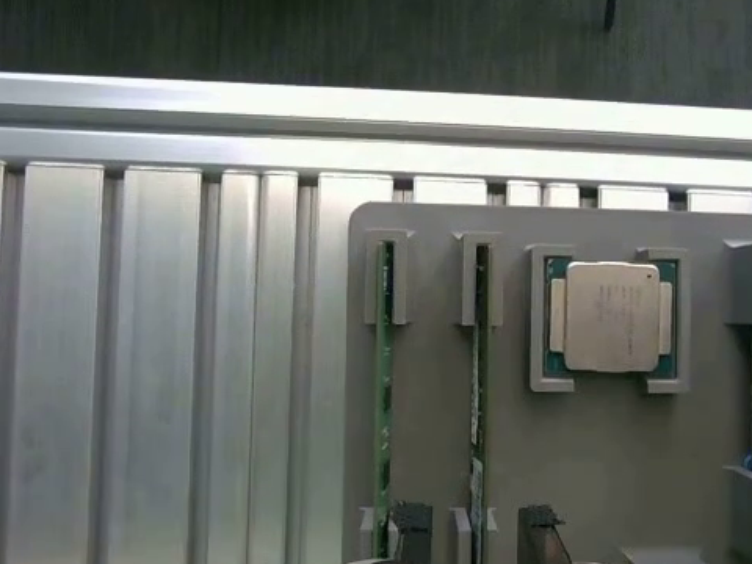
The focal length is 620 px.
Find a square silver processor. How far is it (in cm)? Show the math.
Position in the image: (611, 298)
Endpoints: (612, 262), (612, 372)
Size in pixels = 372 - 262 = 110 px
Real size ≈ 4.3 cm
Depth = focal length · real size / size in pixels = 620 · 4.3 / 110 = 24.2 cm
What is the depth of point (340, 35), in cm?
110.7
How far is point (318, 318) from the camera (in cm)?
25.5
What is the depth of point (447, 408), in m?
0.250
